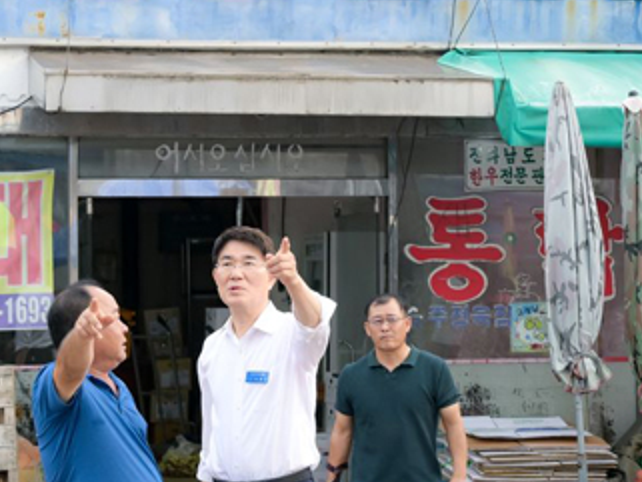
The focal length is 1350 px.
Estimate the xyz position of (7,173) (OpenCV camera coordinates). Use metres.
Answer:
(-2.30, -0.50, 9.81)

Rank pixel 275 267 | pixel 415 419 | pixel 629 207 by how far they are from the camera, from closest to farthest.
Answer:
pixel 275 267 < pixel 415 419 < pixel 629 207

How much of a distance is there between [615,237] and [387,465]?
4.73m

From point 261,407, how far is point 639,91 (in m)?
5.23

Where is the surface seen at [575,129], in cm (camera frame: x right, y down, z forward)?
(152, -67, 833)

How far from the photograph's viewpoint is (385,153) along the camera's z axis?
1039 cm

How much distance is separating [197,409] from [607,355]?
229 inches

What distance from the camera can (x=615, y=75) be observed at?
1014 centimetres

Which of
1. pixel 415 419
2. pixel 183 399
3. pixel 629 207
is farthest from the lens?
pixel 183 399

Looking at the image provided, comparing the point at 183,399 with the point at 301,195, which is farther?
the point at 183,399

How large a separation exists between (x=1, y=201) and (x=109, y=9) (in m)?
1.63

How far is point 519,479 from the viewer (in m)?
9.56

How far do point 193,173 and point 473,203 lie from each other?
7.25 feet

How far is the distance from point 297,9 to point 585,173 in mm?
2925

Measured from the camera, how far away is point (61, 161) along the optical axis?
9902 millimetres

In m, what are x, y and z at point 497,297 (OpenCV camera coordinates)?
(1.36, 0.44, 10.55)

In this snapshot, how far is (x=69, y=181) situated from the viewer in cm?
986

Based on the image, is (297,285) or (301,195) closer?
(297,285)

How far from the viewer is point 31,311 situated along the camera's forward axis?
9768 mm

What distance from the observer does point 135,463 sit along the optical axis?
4.64 meters

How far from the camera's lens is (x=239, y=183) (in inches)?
397

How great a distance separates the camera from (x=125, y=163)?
392 inches

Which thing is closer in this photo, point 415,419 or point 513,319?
point 415,419
